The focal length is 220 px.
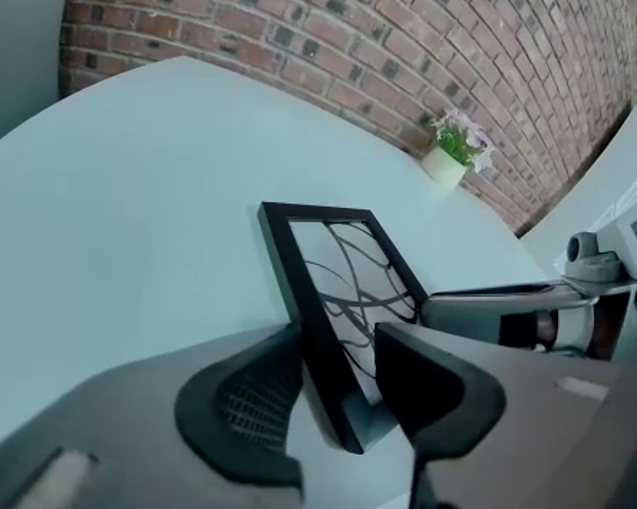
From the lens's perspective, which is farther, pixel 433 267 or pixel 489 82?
pixel 489 82

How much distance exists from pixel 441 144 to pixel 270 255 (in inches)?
22.78

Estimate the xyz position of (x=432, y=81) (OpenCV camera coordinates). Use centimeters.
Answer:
(29.6, -44.6, 40.8)

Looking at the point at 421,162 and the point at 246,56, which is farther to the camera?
the point at 421,162

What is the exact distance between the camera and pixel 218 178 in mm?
155

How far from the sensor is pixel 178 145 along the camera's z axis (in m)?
0.15

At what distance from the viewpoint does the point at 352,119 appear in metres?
0.49

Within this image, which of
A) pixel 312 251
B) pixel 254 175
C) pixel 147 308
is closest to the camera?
pixel 147 308

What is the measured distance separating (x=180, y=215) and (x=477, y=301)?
0.19 m

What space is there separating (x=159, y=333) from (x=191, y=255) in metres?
0.04

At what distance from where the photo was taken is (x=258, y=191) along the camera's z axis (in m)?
0.17

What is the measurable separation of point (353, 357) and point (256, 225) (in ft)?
0.34

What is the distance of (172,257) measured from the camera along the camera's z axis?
0.11 m

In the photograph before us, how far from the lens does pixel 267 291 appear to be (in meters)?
0.12

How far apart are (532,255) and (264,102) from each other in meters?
1.56

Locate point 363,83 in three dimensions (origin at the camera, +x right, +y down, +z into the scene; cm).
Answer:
(10.6, -41.0, 41.6)

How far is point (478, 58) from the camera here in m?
0.34

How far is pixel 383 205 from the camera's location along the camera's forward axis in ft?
0.85

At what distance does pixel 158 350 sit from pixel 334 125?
0.46 m

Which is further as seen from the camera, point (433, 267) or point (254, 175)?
point (433, 267)

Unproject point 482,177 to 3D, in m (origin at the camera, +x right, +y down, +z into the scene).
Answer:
(0.662, -0.295, 0.695)

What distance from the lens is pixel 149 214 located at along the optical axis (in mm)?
111

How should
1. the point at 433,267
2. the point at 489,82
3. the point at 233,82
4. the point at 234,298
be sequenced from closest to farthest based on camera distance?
the point at 234,298, the point at 433,267, the point at 233,82, the point at 489,82
